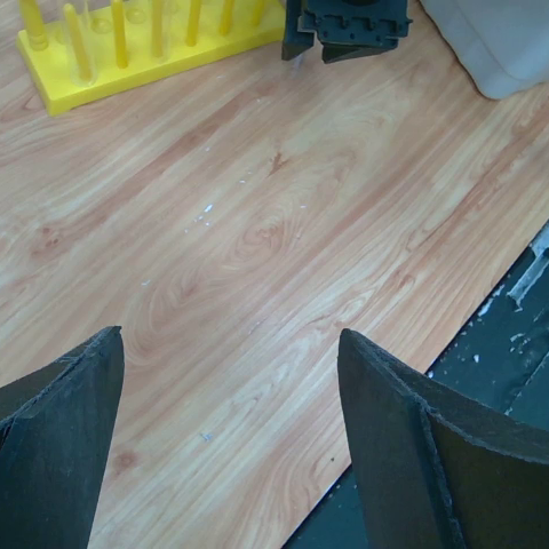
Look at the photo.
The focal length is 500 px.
To find the yellow holed rack at pixel (116, 46) in a copy of this photo flipped top-to-bottom, should you look on the left or right?

left

Is the yellow holed rack at pixel (116, 46) most distant from the left or right edge of the photo?

right

